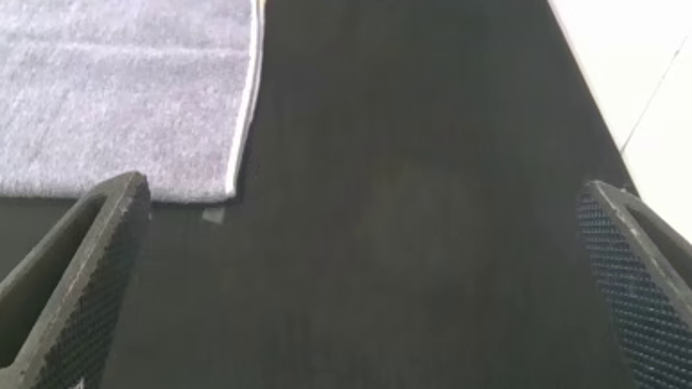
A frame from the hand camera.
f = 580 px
**Question:** How far would I have to move to get from the spot at [259, 86] to the grey towel at [49, 72] in a straight line (centimeters)? Reply in plain English.
**Answer:** Straight-line distance, the spot at [259, 86] to the grey towel at [49, 72]: 17.2 centimeters.

**Question:** At what distance from the camera does the grey towel at [49, 72] appear (centimeters)? Use a full sentence.
**Answer:** The range from the camera to the grey towel at [49, 72] is 46.4 centimeters.

**Question:** Measure how far the spot at [264, 34] and the spot at [642, 233] are from each other. I need it in centimeters. Use a full sentence.
**Answer:** The straight-line distance between the spot at [264, 34] and the spot at [642, 233] is 45.9 centimeters.

**Question:** How much depth separates the spot at [642, 233] from the spot at [316, 271] (centimeters)? Use a full sentence.
**Answer:** Seen from the camera, the spot at [316, 271] lies further off than the spot at [642, 233] by about 24.6 centimeters.

